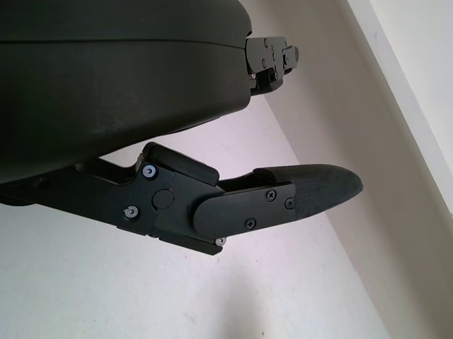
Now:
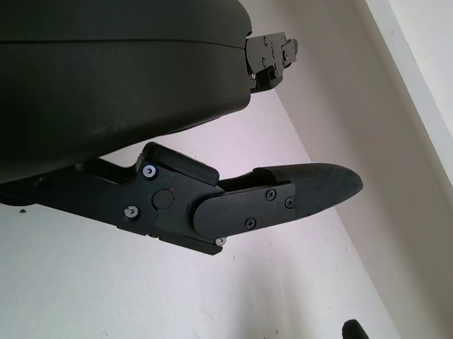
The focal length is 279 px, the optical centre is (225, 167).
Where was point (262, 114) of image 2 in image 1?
[249, 116]
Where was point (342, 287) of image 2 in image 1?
[331, 286]
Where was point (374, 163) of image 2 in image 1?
[362, 163]
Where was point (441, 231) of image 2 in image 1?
[427, 229]
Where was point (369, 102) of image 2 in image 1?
[356, 102]
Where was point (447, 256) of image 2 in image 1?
[434, 253]
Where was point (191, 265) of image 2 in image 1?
[173, 270]
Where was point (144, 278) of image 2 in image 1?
[124, 284]
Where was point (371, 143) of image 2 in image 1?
[358, 143]
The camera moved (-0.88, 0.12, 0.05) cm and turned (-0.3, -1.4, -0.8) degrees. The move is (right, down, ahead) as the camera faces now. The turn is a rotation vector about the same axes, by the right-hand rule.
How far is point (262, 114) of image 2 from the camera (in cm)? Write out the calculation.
Match in image 1: (249, 116)
Lens distortion: small
Without the rotation = (249, 116) rotated by (0.3, 1.4, 0.8) degrees = (257, 115)
Disparity in x = 257 - 262 = -5 px, too small to triangulate
Depth by eye ~ 48.8 cm
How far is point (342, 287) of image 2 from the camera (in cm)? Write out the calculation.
Match in image 1: (331, 286)
Lens distortion: small
Without the rotation = (331, 286) rotated by (0.3, 1.4, 0.8) degrees = (337, 287)
Disparity in x = 337 - 342 = -5 px, too small to triangulate
Depth by eye ~ 41.0 cm
